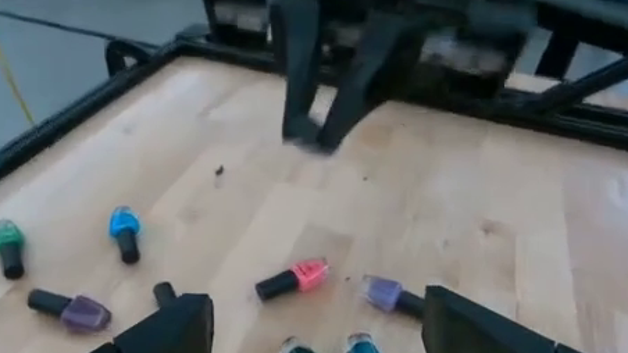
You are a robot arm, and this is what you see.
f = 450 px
Sweeping across the picture rightward, which of the small bottle at pixel column 306, row 274 or the purple nail polish bottle at pixel column 84, row 316 gets touched last?
a. the small bottle
b. the purple nail polish bottle
Answer: a
If the image were cropped to keep only x < width / 2, would the dark cap at pixel column 46, row 302 be cut out?
a. yes
b. no
Answer: b
If you subtract the horizontal image position of the small bottle at pixel column 306, row 274 from that of the purple nail polish bottle at pixel column 84, row 316, measured from the left edge, is the result positive?
a. no
b. yes
Answer: a
